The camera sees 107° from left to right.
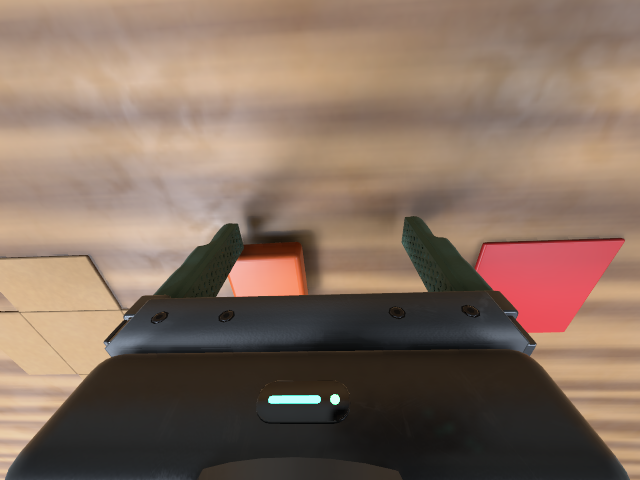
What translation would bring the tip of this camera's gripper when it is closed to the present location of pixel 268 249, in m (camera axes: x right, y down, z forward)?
(-0.038, 0.012, 0.009)

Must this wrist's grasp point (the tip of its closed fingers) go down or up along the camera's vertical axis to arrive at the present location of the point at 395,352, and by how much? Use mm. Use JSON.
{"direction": "down", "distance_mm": 33}

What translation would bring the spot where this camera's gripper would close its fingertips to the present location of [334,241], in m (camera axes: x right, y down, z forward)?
(0.011, 0.006, 0.019)

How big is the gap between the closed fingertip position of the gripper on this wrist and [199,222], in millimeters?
91

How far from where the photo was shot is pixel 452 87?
13.2 centimetres

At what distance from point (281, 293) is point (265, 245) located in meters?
0.04

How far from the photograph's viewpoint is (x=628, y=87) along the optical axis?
0.13 metres

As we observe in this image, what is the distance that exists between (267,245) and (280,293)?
1.48 inches

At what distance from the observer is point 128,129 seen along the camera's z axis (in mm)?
147

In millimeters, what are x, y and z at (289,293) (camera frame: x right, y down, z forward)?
(-23, 41, 181)

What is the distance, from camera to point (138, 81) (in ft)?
0.44

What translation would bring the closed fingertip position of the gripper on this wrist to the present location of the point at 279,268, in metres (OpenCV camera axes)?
(-0.029, 0.025, 0.005)

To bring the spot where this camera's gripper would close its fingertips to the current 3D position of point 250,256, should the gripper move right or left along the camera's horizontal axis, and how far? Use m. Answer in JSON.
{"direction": "left", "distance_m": 0.049}

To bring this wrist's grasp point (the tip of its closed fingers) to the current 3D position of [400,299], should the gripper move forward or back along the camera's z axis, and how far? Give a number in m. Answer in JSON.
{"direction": "back", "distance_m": 0.090}

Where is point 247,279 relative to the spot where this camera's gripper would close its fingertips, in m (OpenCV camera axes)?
(-0.054, 0.034, 0.011)

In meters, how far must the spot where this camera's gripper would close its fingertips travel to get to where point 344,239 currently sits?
0.03

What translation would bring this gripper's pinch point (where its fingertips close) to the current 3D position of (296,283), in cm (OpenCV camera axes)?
(-1.8, 3.7, 1.2)

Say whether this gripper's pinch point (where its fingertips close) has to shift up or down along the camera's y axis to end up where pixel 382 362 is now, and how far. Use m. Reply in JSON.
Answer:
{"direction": "down", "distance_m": 0.033}

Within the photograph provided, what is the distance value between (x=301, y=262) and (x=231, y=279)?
53 millimetres

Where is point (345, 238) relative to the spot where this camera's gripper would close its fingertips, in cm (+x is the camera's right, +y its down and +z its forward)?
(1.9, 0.4, 1.7)
